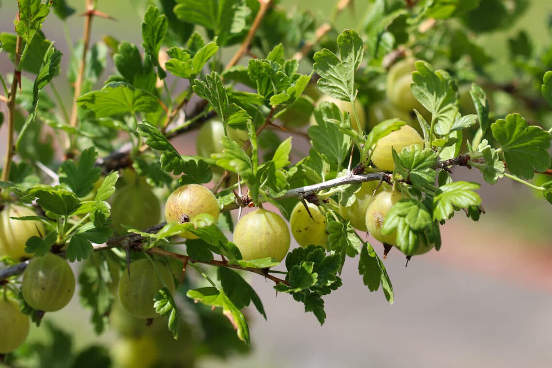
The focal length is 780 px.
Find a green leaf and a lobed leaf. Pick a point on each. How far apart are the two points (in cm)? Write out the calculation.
Green leaf: at (41, 83), depth ≈ 23.0 cm
Lobed leaf: at (436, 95), depth ≈ 23.2 cm
Gap across the image ≈ 11.8 cm
Depth gap = 23.2 − 23.0 = 0.2 cm
Straight-line distance = √(gap across the image² + depth gap²) = √(11.8² + 0.2²) = 11.8 cm
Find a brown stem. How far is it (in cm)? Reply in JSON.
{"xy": [217, 264], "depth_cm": 22.9}
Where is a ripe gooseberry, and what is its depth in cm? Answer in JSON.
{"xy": [143, 287], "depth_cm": 24.2}
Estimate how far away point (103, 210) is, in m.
0.223
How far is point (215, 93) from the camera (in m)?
0.220
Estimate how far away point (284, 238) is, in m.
0.225
